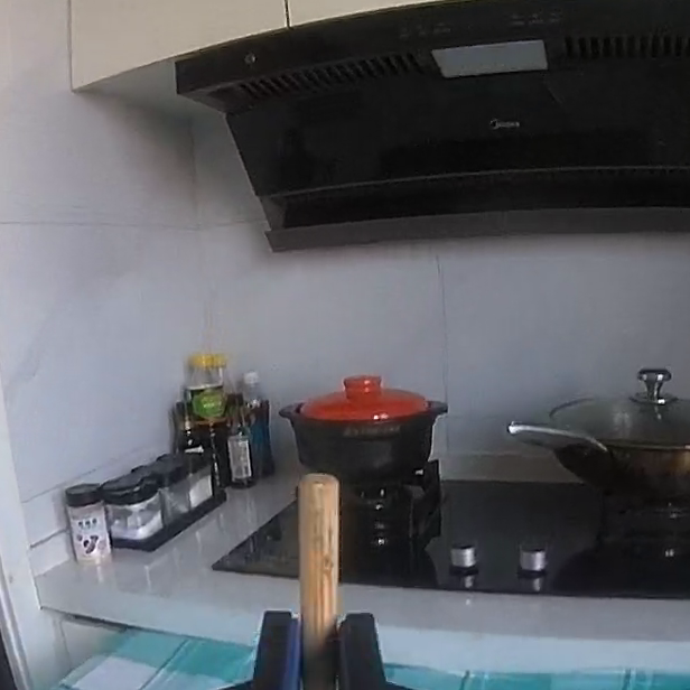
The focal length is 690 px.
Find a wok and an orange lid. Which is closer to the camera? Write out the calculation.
Wok: at (651, 444), depth: about 74.8 cm
Orange lid: at (365, 398), depth: about 99.0 cm
Depths: 74.8 < 99.0
Closer: wok
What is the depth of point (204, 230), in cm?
133.9
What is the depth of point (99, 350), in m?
1.07
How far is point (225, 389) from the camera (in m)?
1.34
